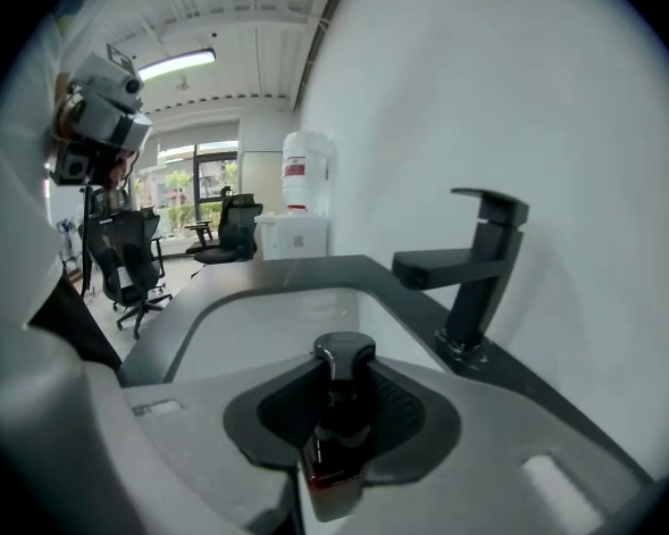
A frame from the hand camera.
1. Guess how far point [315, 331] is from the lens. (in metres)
About 0.314 metres
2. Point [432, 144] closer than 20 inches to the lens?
Yep
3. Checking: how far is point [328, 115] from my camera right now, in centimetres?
About 88.0 centimetres
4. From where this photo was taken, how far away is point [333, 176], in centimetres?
About 84.2 centimetres
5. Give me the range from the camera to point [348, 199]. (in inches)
About 26.9 inches
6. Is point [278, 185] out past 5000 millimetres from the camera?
Nope
